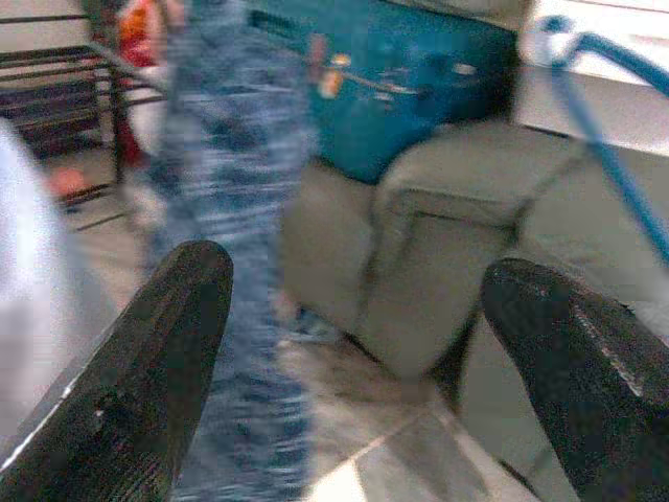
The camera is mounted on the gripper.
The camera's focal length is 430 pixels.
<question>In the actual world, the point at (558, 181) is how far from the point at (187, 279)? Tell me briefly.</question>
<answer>Close to 52.0 cm.</answer>
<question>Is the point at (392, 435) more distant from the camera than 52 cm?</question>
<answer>Yes.</answer>
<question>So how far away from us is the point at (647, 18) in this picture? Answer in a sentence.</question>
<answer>The point at (647, 18) sits about 49.4 cm away.</answer>
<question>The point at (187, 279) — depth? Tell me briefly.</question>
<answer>Looks like 7.7 cm.</answer>
